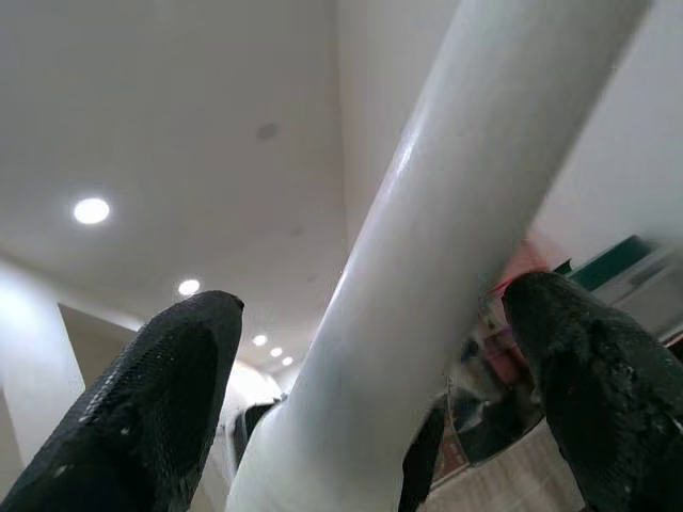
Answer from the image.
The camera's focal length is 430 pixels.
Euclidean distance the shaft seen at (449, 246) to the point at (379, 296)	17 mm
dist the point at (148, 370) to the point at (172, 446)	13 mm
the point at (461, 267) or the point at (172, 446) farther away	The point at (461, 267)
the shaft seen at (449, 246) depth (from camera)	86 mm
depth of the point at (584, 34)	75 mm
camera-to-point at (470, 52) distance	82 mm
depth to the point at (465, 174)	83 mm
